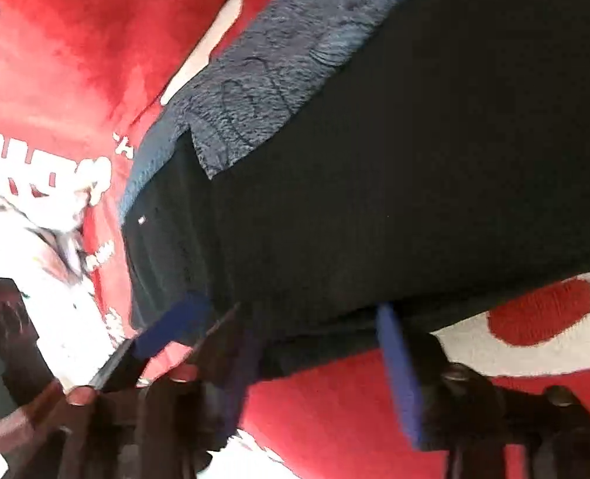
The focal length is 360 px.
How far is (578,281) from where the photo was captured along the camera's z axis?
9.9cm

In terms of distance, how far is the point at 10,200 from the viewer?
24.03 inches

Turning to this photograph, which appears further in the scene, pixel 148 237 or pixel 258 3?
pixel 148 237

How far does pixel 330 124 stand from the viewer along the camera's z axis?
0.135 m

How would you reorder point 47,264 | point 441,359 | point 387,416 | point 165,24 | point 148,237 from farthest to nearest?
point 47,264, point 148,237, point 165,24, point 387,416, point 441,359

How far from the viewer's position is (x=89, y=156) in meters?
0.568

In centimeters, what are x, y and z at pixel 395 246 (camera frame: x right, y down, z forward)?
(3.6, 0.3, 12.6)

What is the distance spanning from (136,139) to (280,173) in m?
0.368

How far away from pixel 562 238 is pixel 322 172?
0.310 feet

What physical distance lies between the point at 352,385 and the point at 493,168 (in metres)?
0.154

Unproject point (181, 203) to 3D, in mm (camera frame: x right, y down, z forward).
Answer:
(-89, -27, 271)

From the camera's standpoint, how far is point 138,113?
405 mm

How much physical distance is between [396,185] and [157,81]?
0.321 metres

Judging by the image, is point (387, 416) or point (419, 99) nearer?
point (419, 99)

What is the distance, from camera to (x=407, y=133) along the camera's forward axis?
4.41 inches

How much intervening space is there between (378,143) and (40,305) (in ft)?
2.758

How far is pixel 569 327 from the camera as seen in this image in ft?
0.338

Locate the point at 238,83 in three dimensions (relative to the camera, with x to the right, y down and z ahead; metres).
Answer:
(-0.030, -0.079, 0.170)

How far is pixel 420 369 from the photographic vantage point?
83mm

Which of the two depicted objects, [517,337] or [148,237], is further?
[148,237]

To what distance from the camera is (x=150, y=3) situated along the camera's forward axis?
0.222m

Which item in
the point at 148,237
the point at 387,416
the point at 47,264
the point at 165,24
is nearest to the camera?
the point at 387,416

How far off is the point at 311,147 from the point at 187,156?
0.441ft
